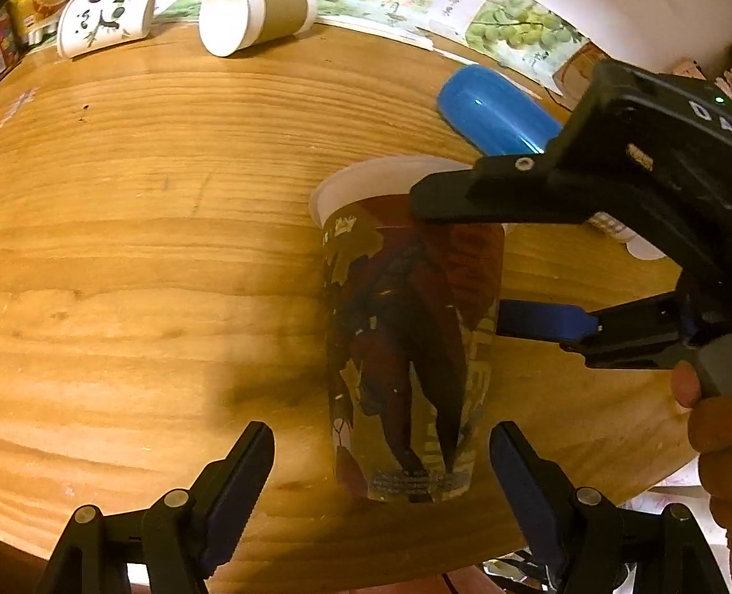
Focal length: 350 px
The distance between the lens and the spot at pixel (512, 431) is 97 millimeters.
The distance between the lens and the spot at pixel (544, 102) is 353 millimeters.
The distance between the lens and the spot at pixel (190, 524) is 61 millimeters.
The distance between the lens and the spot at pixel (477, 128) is 228 millimeters.
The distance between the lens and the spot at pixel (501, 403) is 182 millimeters.
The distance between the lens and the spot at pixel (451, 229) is 108 millimeters.
